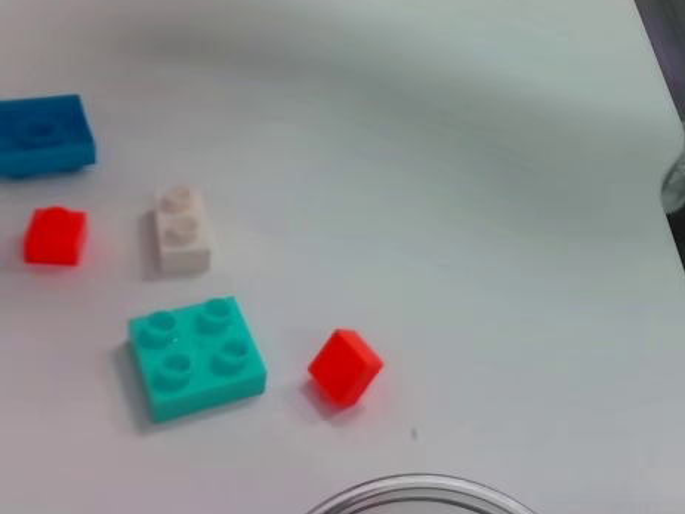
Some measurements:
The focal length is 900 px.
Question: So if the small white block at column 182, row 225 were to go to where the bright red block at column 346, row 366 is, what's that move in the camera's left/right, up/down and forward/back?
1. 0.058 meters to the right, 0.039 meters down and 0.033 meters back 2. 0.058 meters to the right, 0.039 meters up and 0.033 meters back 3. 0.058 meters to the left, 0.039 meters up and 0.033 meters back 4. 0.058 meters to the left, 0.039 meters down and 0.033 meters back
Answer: 1

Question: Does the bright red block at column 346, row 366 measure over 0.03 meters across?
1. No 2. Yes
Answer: 1

